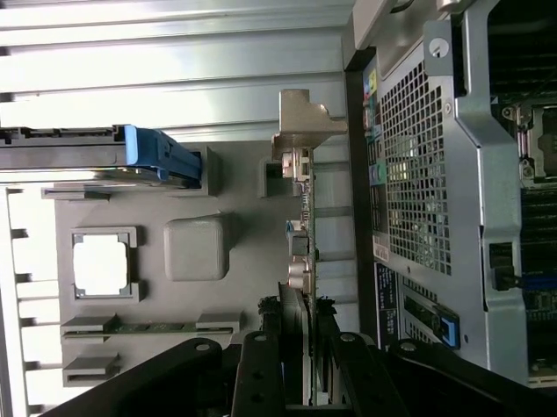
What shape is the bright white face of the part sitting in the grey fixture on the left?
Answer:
It is roughly square with rounded or notched corners.
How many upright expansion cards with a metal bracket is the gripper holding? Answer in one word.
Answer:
One
How much farther from the camera is the point at (321, 294) than the spot at pixel (160, 155)? Answer in a sentence.
Answer:
The point at (321, 294) is 14.8 cm farther back.
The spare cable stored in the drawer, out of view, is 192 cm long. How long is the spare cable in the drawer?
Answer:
192 cm
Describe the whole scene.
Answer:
A black gripper holds a circuit card with a metal bracket above a grey fixture that has computer parts set in it. Ridged metallic surfaces surround the fixture, and an open computer case with a perforated metal panel stands on the right.
